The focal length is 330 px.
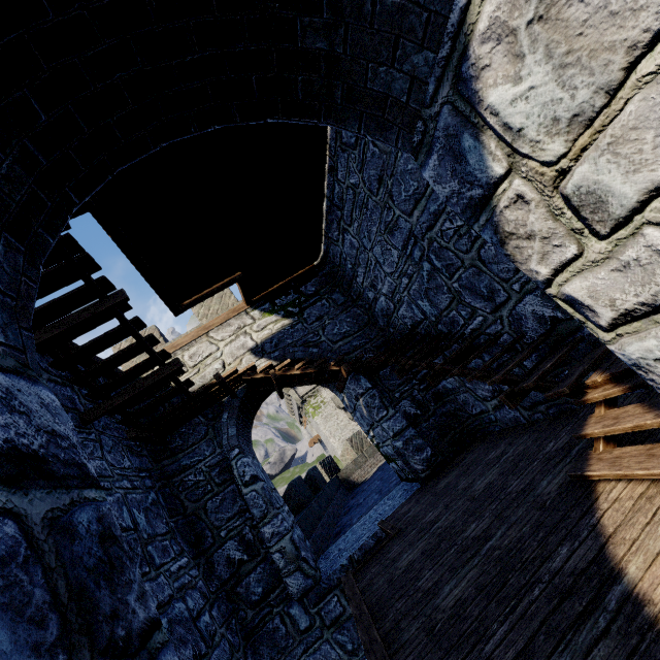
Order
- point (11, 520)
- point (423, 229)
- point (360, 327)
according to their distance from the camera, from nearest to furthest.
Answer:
1. point (11, 520)
2. point (423, 229)
3. point (360, 327)

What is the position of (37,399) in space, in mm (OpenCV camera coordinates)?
(-1375, 327, 1552)

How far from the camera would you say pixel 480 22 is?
171 cm

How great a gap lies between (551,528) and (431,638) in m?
1.34

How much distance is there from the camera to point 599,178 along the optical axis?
1.66m

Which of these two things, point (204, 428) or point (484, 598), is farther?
point (204, 428)

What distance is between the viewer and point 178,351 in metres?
8.02

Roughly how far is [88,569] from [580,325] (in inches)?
191

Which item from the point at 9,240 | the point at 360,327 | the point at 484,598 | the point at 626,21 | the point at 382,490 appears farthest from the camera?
the point at 382,490

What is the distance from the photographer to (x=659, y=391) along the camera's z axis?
6.59ft

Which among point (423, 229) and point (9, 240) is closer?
point (9, 240)

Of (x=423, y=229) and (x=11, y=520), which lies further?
(x=423, y=229)

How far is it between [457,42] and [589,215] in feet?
3.96

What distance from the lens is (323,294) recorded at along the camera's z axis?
890 centimetres

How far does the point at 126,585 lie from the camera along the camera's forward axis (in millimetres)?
1339

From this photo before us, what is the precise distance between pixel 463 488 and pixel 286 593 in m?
3.94

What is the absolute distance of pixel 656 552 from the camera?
76.4 inches

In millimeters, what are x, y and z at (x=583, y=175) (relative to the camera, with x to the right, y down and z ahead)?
(1310, -798, 1707)

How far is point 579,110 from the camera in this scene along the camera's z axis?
62.1 inches

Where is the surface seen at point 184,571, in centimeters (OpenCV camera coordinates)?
(-239, 397, 541)

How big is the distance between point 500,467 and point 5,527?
5.33 metres

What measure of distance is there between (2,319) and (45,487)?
92 centimetres

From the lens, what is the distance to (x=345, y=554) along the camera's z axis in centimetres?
673
